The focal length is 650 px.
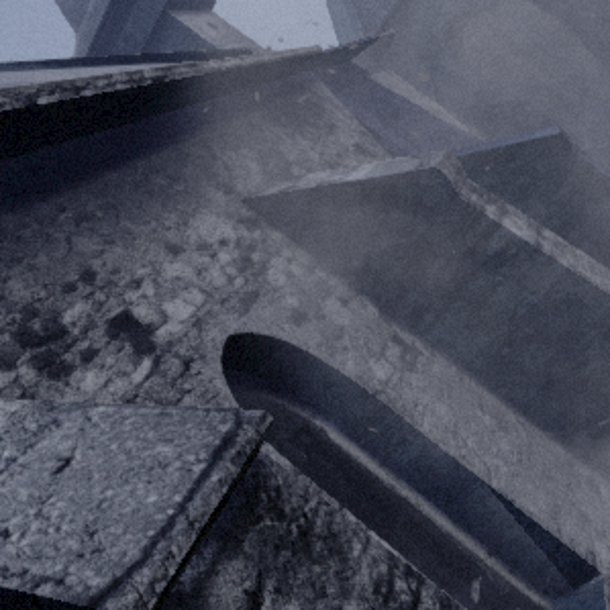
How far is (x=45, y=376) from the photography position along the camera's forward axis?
2921 mm

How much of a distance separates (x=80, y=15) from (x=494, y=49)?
1333 centimetres

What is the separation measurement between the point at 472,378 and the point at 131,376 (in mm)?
3076

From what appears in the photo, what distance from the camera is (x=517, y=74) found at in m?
15.7

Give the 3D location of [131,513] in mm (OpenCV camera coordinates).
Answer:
(-369, 437, 1339)

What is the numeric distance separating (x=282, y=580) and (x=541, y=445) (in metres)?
4.25

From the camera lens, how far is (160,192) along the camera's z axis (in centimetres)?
476

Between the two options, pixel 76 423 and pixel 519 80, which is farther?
pixel 519 80

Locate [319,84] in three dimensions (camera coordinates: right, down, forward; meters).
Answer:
(0.14, -3.19, 9.54)

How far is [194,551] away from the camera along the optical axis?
134 centimetres

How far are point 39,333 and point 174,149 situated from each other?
2.76 meters

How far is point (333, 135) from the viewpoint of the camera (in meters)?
8.13

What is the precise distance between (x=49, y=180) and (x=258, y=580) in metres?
3.38

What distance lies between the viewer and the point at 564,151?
8.71 metres

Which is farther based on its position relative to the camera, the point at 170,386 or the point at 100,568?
the point at 170,386

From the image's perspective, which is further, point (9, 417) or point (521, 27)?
point (521, 27)

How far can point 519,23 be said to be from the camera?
1479 cm

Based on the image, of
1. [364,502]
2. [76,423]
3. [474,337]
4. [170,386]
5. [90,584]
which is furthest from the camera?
[474,337]

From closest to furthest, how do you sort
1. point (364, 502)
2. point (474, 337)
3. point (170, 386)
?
point (170, 386), point (364, 502), point (474, 337)

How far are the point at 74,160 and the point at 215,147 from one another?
5.78ft

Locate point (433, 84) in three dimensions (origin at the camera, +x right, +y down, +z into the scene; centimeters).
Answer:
(278, -506, 1565)

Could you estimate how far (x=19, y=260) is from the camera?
132 inches

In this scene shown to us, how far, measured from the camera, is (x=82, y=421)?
5.74ft
